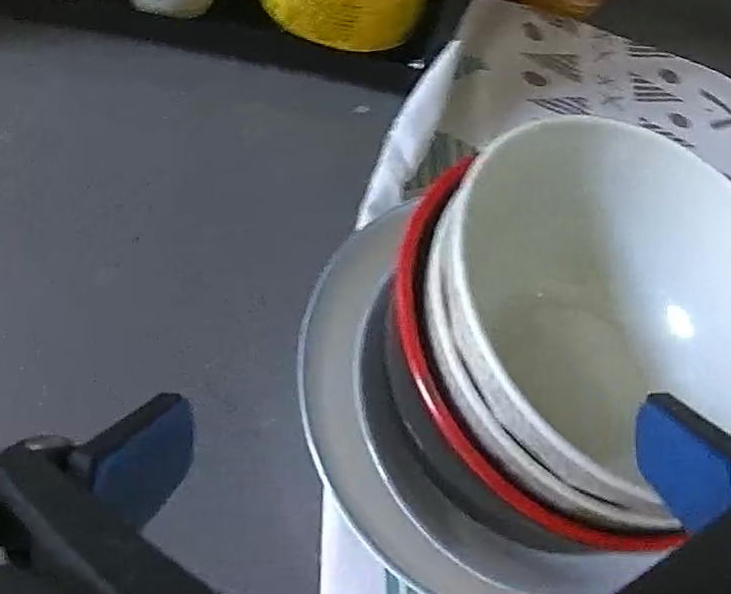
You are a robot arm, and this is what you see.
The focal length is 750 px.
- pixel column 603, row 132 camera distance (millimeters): 279
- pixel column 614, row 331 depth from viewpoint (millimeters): 308
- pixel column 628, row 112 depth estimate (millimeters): 511
